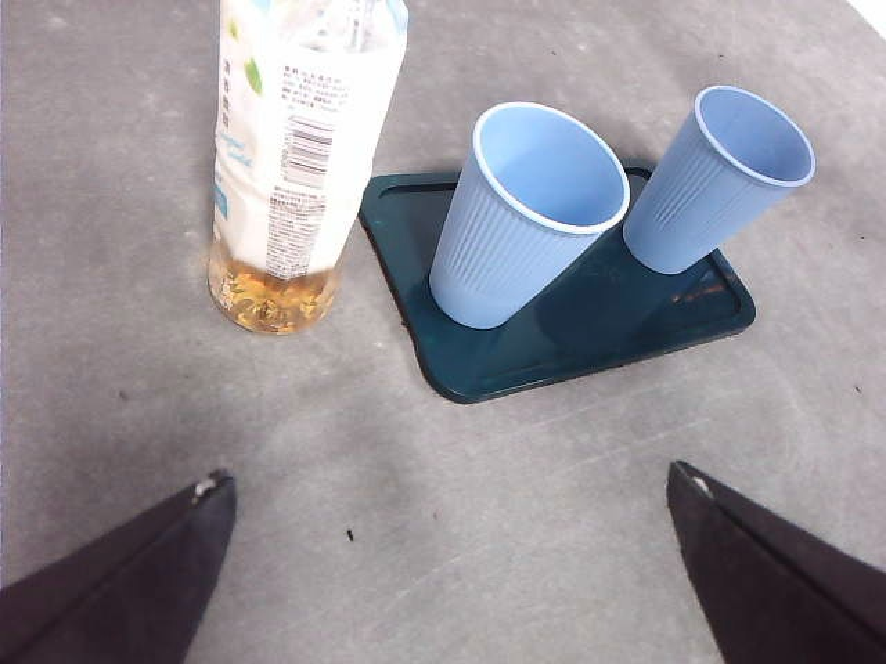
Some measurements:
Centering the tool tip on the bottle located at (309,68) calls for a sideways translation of 0.047 meters to the left.
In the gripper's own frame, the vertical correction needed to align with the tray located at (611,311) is 0.063 meters down.
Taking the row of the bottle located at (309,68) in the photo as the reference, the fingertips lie below it.
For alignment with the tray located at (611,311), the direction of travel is right.
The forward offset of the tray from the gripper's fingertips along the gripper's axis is 0.293 meters.
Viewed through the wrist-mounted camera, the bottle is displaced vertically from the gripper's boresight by 0.080 meters up.
